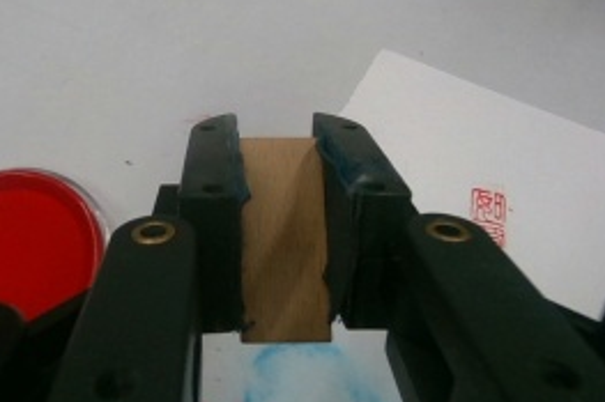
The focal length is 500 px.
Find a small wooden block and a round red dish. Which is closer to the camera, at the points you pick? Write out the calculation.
Small wooden block: pixel (284, 217), depth ≈ 9.6 cm
Round red dish: pixel (3, 244), depth ≈ 18.2 cm
Comparison: 9.6 < 18.2
Closer to the camera: small wooden block
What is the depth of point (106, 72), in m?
0.227
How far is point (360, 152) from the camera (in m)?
0.095
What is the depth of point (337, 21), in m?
0.234
